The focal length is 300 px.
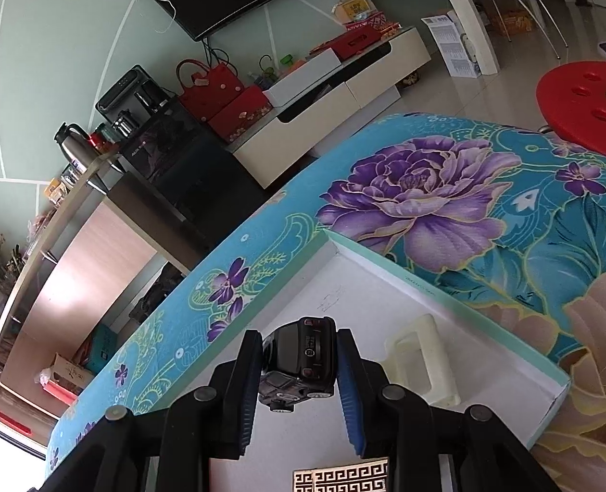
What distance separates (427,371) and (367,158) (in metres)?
0.28

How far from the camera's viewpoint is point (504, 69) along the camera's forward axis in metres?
1.13

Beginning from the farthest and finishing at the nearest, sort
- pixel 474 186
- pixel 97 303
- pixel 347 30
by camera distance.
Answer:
pixel 347 30 → pixel 97 303 → pixel 474 186

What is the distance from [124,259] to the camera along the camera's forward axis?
1.31 metres

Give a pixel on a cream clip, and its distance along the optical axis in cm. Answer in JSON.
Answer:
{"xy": [423, 360], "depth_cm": 14.6}

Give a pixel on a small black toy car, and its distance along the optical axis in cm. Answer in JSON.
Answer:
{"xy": [299, 362], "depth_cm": 10.2}

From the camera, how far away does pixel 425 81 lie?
57.98 inches

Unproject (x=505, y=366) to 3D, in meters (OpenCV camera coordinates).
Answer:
(0.116, 0.066, 0.129)

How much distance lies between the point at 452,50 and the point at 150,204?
5.661 ft

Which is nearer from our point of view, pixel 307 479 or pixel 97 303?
pixel 307 479

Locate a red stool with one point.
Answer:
[604,115]

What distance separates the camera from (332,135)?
4.688ft

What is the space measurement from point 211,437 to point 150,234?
1.01 meters

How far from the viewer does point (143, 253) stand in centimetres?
135.6

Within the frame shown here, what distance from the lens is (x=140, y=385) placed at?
0.33 m

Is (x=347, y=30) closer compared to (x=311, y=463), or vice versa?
(x=311, y=463)

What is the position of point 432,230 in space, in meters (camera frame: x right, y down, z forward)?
(0.106, -0.013, 0.226)

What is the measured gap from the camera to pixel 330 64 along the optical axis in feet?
4.16

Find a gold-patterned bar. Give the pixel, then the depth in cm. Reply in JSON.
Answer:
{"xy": [339, 482], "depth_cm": 12.4}

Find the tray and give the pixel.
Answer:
(464, 302)

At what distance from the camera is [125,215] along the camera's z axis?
2.814ft

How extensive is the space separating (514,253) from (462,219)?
0.06m
